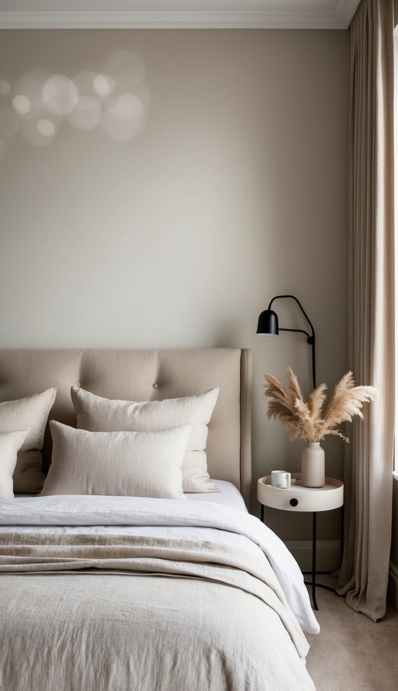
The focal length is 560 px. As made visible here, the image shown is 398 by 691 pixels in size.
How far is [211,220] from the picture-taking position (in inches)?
116

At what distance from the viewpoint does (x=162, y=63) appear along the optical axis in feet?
9.68

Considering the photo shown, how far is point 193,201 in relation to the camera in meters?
2.96

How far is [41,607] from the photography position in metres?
1.30

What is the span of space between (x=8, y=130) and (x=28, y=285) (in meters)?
0.82

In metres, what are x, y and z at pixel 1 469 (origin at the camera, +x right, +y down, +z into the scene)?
(-0.80, 0.50, 2.25)

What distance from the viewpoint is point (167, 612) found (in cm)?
128

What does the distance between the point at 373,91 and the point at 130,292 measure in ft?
4.91

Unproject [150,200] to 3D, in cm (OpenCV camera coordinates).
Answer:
(-26, -77, 296)

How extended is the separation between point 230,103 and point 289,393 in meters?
1.56

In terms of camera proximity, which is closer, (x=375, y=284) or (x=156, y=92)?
(x=375, y=284)

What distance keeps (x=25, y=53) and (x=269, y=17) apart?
130 centimetres

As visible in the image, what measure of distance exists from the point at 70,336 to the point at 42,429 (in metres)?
0.57

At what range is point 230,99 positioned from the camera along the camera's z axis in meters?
2.96

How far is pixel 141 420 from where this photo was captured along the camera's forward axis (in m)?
2.46

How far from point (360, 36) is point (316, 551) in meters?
2.59

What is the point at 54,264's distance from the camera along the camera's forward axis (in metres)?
2.97

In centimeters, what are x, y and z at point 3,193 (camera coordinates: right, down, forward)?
(-104, -80, 297)

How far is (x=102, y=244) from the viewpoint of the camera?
117 inches

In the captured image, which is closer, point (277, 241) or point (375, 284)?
point (375, 284)
